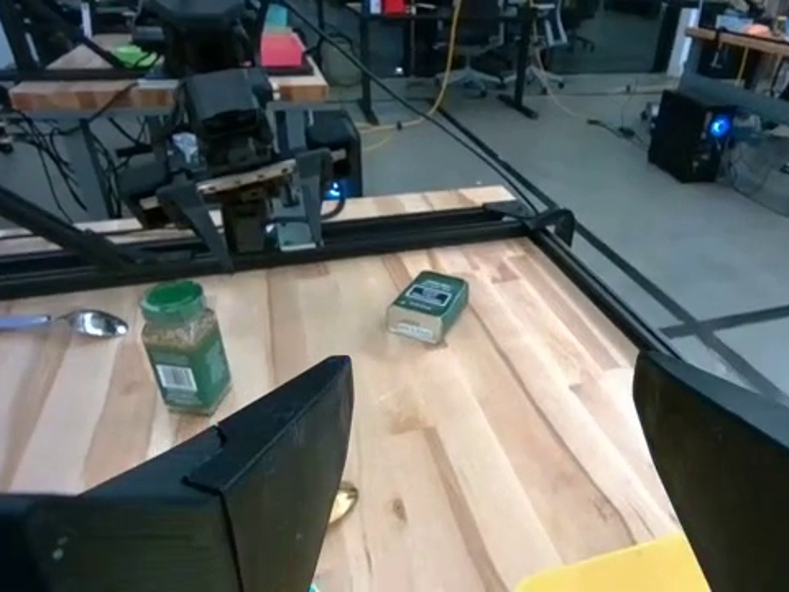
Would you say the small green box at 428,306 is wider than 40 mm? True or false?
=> True
